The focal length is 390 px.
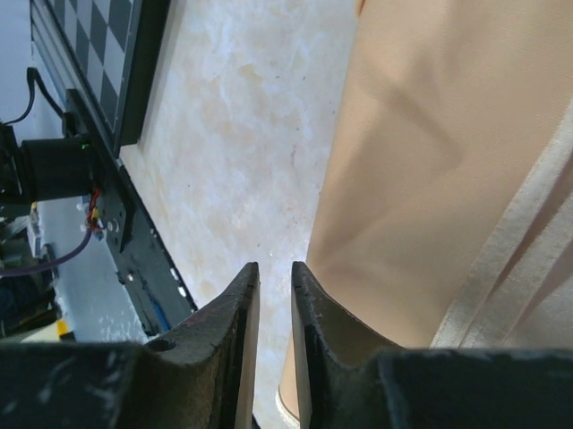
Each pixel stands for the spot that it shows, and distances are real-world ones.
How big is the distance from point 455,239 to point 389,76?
6.1cm

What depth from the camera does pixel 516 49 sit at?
0.346 ft

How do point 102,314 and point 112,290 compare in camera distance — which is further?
point 102,314

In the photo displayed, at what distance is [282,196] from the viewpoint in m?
0.195

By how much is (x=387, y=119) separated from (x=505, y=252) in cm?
6.0

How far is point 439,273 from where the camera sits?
135 millimetres

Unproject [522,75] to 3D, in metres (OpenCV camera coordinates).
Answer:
(0.065, -0.038, 0.105)

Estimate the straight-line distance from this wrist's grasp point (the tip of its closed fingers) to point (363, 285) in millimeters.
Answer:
40

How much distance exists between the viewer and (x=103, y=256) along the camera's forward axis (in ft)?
1.534

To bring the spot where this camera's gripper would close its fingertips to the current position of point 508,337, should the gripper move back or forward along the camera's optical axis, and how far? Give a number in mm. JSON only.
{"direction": "back", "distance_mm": 28}

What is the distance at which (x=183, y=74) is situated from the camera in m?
0.248

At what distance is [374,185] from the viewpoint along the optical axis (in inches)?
5.91

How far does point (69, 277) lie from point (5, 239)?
2.756 metres

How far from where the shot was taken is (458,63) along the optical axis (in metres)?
0.118

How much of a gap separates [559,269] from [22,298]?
3271 millimetres

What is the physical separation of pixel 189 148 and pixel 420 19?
0.176 metres

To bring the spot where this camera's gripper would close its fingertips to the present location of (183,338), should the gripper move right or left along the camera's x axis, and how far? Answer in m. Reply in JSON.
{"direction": "left", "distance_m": 0.017}

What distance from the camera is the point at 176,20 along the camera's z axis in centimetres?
24.3

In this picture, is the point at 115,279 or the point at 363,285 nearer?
the point at 363,285

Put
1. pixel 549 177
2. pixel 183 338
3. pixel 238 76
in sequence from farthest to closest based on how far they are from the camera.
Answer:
pixel 238 76 > pixel 549 177 > pixel 183 338

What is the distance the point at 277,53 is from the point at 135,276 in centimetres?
28.1

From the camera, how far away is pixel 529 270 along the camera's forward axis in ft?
0.368

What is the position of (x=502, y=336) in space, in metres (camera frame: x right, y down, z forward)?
(0.069, 0.039, 0.122)

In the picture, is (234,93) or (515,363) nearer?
(515,363)

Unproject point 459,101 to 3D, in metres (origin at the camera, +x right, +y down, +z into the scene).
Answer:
(0.054, -0.035, 0.120)

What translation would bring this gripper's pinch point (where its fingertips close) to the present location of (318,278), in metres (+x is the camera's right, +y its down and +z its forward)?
(0.019, 0.009, 0.034)

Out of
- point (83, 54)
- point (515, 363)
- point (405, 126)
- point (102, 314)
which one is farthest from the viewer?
point (102, 314)
